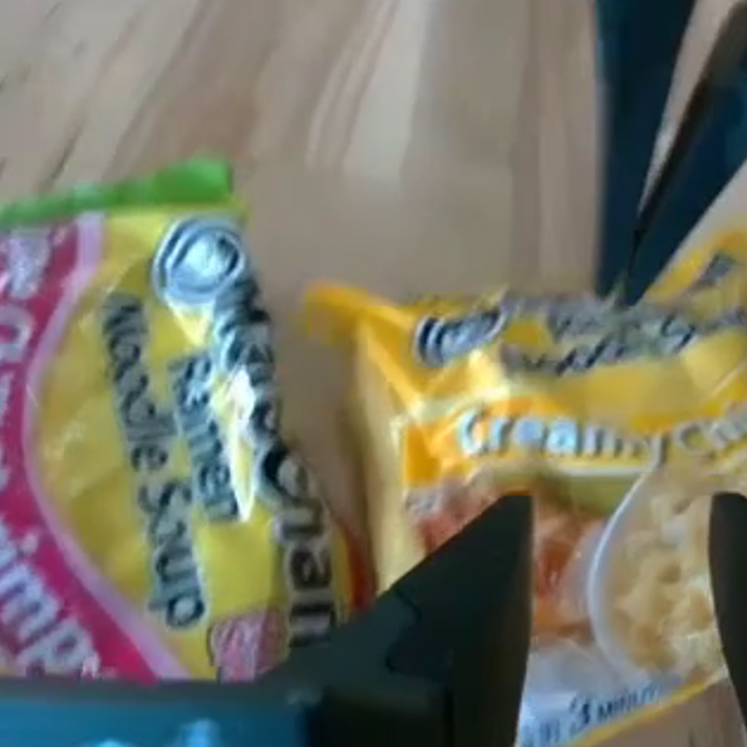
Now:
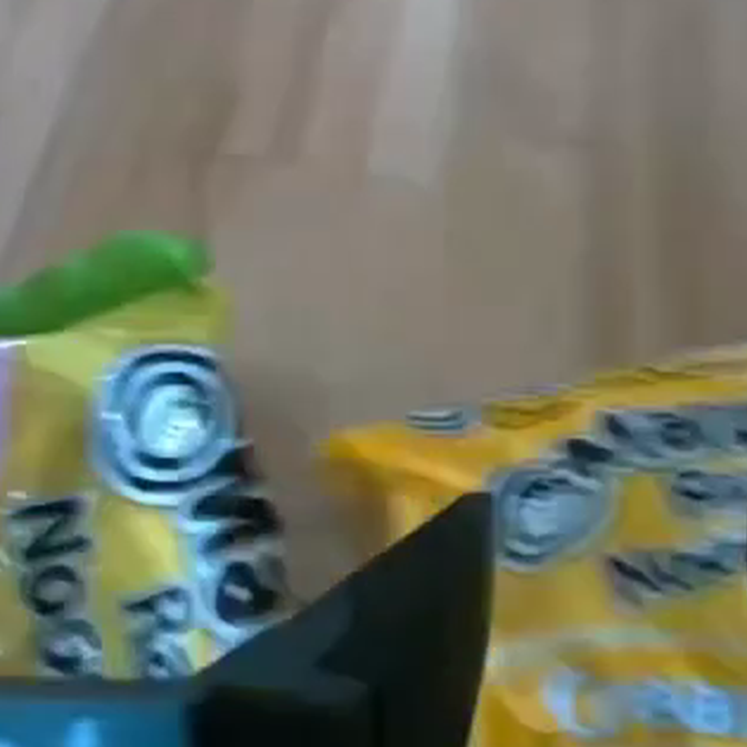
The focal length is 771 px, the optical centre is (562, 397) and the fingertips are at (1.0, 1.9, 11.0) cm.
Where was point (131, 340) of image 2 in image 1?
[182, 215]
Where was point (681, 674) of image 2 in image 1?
[545, 419]
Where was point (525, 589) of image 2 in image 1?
[440, 374]
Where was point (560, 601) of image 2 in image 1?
[462, 377]
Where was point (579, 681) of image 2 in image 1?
[472, 417]
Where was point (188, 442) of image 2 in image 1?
[214, 270]
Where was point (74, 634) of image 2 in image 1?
[135, 376]
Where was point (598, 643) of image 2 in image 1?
[488, 399]
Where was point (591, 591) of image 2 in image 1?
[484, 370]
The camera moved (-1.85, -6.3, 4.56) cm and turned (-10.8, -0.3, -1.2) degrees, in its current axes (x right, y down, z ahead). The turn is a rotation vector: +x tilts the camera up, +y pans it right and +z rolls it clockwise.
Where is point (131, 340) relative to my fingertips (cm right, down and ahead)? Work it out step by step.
In image 1: (182, 215)
Lens distortion: small
Corrected for the turn = (182, 215) rotated by (10.8, 0.3, 1.2) degrees = (168, 44)
Disparity in y = 44 - 340 = -296 px
Pixels from centre = 44 - 397 = -353 px
Depth = (focal length * move down - pixels from centre * move ahead) / disparity = (771 * (-6.3) - (-353) * 4.56) / (-296) = (-4857.3 - (-1609.68)) / (-296) = -3247.62 / (-296) = 11.0 cm
Right of the camera = (x - centre x) * depth / focal length = (131 - 562) * 11.0 / 771 = -6.1 cm
Down from the camera = (y - centre y) * depth / focal length = (340 - 397) * 11.0 / 771 = -0.8 cm
Offset = (right, down, depth) - fingertips = (-6.1, -0.8, 11.0) - (1.0, 1.9, 11.0) = (-7.1, -2.7, 0.0) cm
Between the fingers? no
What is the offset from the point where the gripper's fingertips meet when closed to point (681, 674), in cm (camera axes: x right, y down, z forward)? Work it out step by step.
In image 1: (545, 419)
Lens distortion: small
Corrected for the turn = (545, 419) rotated by (10.8, 0.3, 1.2) degrees = (550, 272)
Disparity in y = 272 - 674 = -402 px
Pixels from centre = 272 - 397 = -125 px
Depth = (focal length * move down - pixels from centre * move ahead) / disparity = (771 * (-6.3) - (-125) * 4.56) / (-402) = (-4857.3 - (-570)) / (-402) = -4287.3 / (-402) = 10.7 cm
Right of the camera = (x - centre x) * depth / focal length = (681 - 562) * 10.7 / 771 = 1.7 cm
Down from the camera = (y - centre y) * depth / focal length = (674 - 397) * 10.7 / 771 = 3.8 cm
Offset = (right, down, depth) - fingertips = (1.7, 3.8, 10.7) - (1.0, 1.9, 11.0) = (0.7, 1.9, -0.3) cm
Between the fingers? maybe
